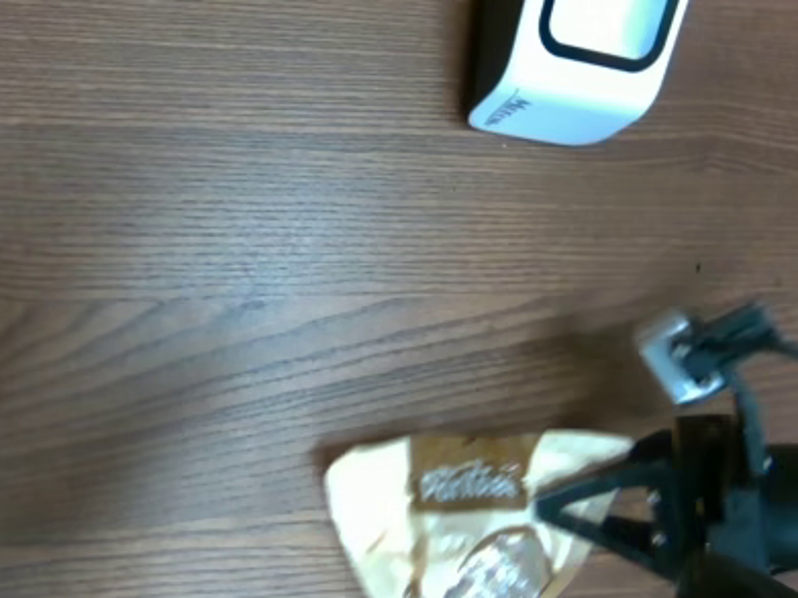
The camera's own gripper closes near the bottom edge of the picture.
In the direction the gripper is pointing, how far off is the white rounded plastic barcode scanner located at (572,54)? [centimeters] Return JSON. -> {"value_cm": 28.9}
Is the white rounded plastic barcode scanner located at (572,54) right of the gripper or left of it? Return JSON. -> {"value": "right"}
